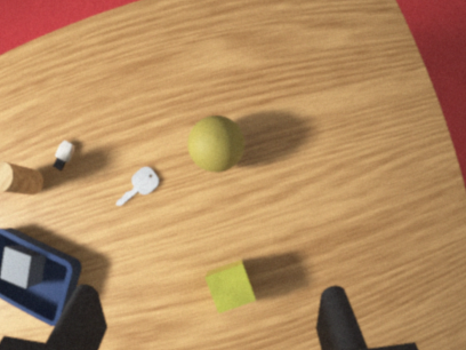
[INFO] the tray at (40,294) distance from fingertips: 34.8 centimeters
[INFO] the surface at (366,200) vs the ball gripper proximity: the ball
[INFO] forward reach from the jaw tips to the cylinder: 21.5 centimeters
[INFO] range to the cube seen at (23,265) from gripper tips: 31.5 centimeters
